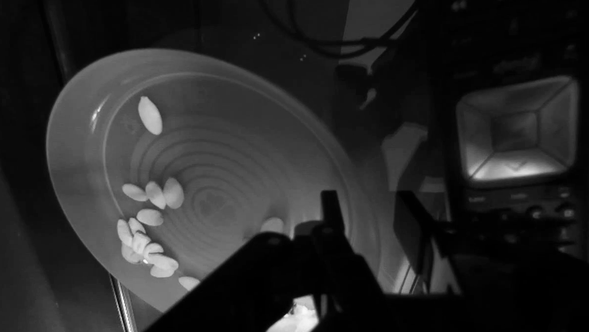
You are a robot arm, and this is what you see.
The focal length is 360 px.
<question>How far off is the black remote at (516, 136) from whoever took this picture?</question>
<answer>11.6 cm</answer>
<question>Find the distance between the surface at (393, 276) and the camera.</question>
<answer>21.2 cm</answer>
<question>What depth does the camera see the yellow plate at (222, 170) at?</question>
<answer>19.4 cm</answer>
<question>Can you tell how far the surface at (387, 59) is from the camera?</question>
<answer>15.0 cm</answer>
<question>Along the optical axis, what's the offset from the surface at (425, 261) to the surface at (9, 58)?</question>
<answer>7.2 cm</answer>
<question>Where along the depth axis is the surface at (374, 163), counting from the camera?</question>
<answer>17.7 cm</answer>
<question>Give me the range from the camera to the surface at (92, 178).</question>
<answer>21.3 cm</answer>
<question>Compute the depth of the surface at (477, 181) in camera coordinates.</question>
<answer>12.7 cm</answer>
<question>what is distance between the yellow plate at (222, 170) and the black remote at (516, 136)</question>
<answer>13.6 cm</answer>
